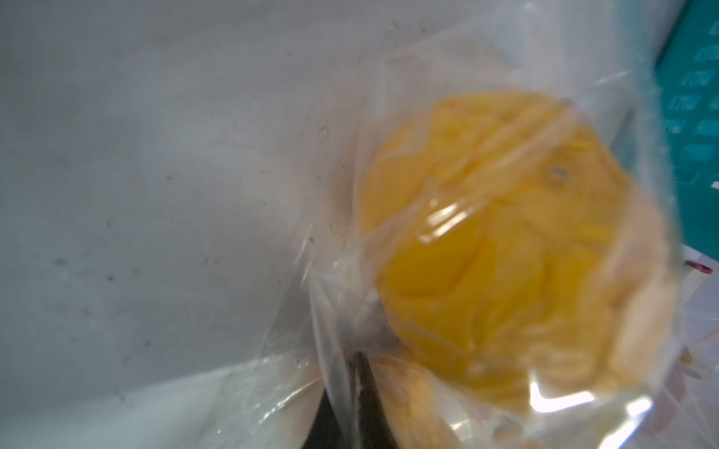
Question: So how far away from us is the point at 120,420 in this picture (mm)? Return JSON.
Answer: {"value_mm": 74}

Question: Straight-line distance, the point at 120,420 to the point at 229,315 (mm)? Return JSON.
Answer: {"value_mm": 41}

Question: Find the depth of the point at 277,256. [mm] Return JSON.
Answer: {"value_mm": 77}

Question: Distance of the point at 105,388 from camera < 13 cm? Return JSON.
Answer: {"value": true}

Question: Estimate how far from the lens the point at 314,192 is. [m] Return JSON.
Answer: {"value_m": 0.073}

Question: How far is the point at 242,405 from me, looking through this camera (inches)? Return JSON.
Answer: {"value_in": 3.7}

